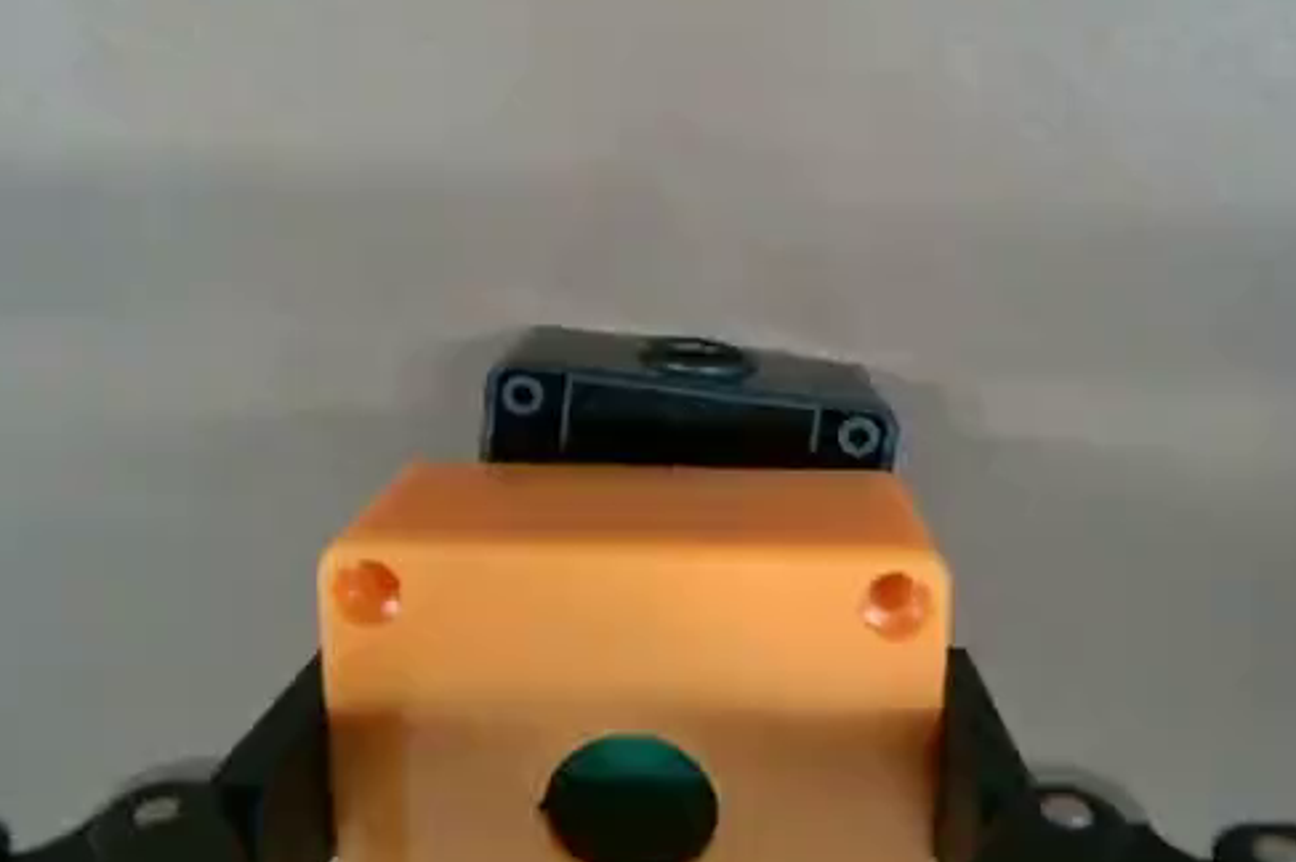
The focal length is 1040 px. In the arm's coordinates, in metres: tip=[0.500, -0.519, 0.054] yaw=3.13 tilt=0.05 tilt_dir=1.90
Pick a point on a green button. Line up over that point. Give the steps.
Green button: at (634, 799)
Spot straight below the gripper: (649, 674)
Gap right in the image ≈ 0.000 m
Gap up in the image ≈ -0.002 m
Image right, in the arm's axes = (cos(yaw), sin(yaw)) = (cos(3.13), sin(3.13)) = (-1.000, 0.012)
Image up, in the arm's axes = (-sin(yaw), cos(yaw)) = (-0.012, -1.000)
Move = gap right × image right + gap up × image up = 0.000 × (-1.000, 0.012) + (-0.002) × (-0.012, -1.000) = (0.000, 0.002) m
Target = tip + move = (0.500, -0.519) + (0.000, 0.002) = (0.500, -0.517) m
Distance to move = √(0.000² + 0.002²) = 0.002 m
Already lined up (within 0.02 m)? 0.002 < 0.02, so yes
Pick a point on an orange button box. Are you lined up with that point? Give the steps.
Orange button box: at (634, 578)
Spot straight below the gripper: (649, 674)
Gap right in the image ≈ 0.000 m
Gap up in the image ≈ 0.028 m
Image right, in the arm's axes = (cos(yaw), sin(yaw)) = (cos(3.13), sin(3.13)) = (-1.000, 0.012)
Image up, in the arm's axes = (-sin(yaw), cos(yaw)) = (-0.012, -1.000)
Move = gap right × image right + gap up × image up = 0.000 × (-1.000, 0.012) + 0.028 × (-0.012, -1.000) = (0.000, -0.028) m
Target = tip + move = (0.500, -0.519) + (0.000, -0.028) = (0.500, -0.547) m
Distance to move = √(0.000² + (-0.028)²) = 0.028 m
Lined up (within 0.02 m)? 0.028 ≥ 0.02, so no
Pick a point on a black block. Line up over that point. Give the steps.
Black block: at (687, 408)
Spot straight below the gripper: (649, 674)
Gap right in the image ≈ 0.006 m
Gap up in the image ≈ 0.035 m
Image right, in the arm's axes = (cos(yaw), sin(yaw)) = (cos(3.13), sin(3.13)) = (-1.000, 0.012)
Image up, in the arm's axes = (-sin(yaw), cos(yaw)) = (-0.012, -1.000)
Move = gap right × image right + gap up × image up = 0.006 × (-1.000, 0.012) + 0.035 × (-0.012, -1.000) = (-0.006, -0.035) m
Target = tip + move = (0.500, -0.519) + (-0.006, -0.035) = (0.494, -0.554) m
Distance to move = √((-0.006)² + (-0.035)²) = 0.036 m
Already lined up (within 0.02 m)? 0.036 ≥ 0.02, so no
